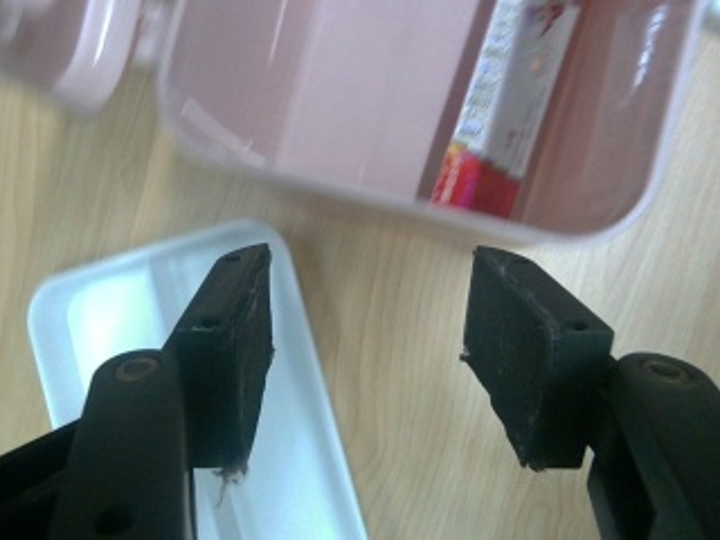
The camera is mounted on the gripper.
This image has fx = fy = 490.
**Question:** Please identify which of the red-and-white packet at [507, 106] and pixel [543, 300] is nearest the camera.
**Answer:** Pixel [543, 300]

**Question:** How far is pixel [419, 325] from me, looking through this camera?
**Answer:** 27.8 centimeters

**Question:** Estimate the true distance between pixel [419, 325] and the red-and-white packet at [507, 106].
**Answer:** 13.0 centimeters

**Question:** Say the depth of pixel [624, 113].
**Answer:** 16.5 centimeters

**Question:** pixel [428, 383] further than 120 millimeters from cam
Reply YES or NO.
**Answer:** YES

